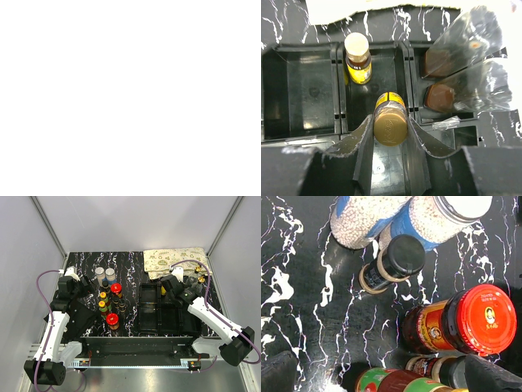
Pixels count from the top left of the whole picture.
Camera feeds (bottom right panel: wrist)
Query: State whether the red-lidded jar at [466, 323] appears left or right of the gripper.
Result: Right.
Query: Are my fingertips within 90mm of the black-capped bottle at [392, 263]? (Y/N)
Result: N.
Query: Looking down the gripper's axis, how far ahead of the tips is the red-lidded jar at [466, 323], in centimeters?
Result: 8.7cm.
